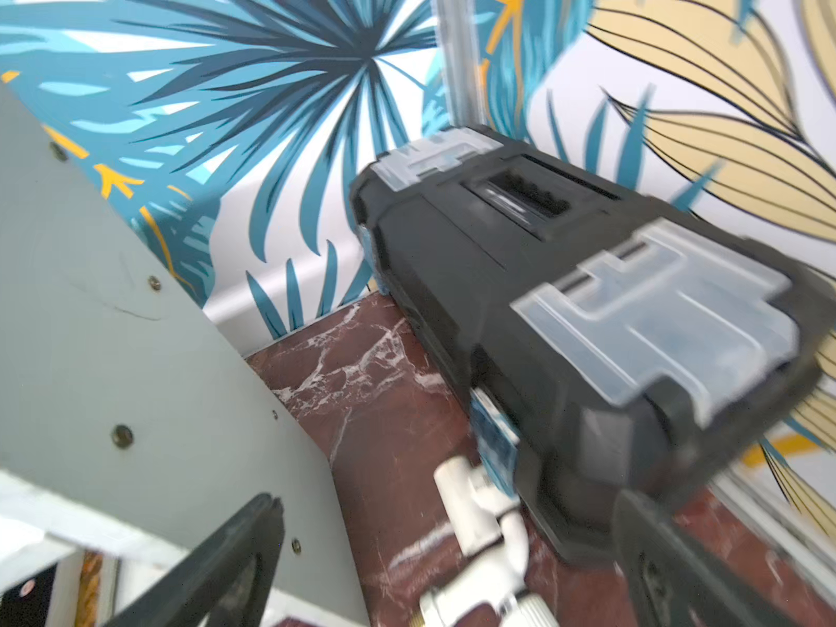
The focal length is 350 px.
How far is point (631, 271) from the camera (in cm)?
22.0
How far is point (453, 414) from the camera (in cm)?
38.1
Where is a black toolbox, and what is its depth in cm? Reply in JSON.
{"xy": [622, 334], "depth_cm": 18.9}
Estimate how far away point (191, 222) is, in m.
0.417
